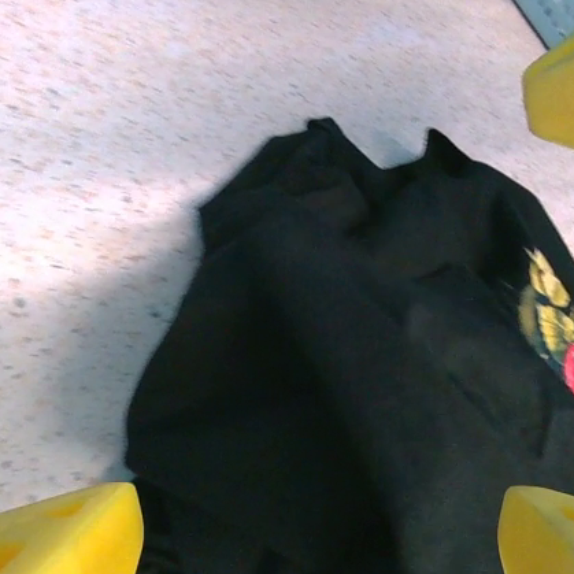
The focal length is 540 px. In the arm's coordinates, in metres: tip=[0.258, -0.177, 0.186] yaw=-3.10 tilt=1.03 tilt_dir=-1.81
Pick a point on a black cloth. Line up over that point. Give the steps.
Black cloth: pixel (319, 455)
Spot straight below the gripper: (176, 562)
Gap right in the image ≈ 0.037 m
Gap up in the image ≈ 0.033 m
Image right, in the arm's axes = (cos(yaw), sin(yaw)) = (cos(-3.10), sin(-3.10)) = (-0.999, -0.042)
Image up, in the arm's axes = (-sin(yaw), cos(yaw)) = (0.042, -0.999)
Move = gap right · image right + gap up · image up = 0.037 · (-0.999, -0.042) + 0.033 · (0.042, -0.999) = (-0.036, -0.035) m
Target = tip + move = (0.258, -0.177) + (-0.036, -0.035) = (0.222, -0.212) m
Length of the move = √((-0.036)² + (-0.035)²) = 0.050 m
Lined up to begin with (within 0.02 m)? 0.050 ≥ 0.02, so no
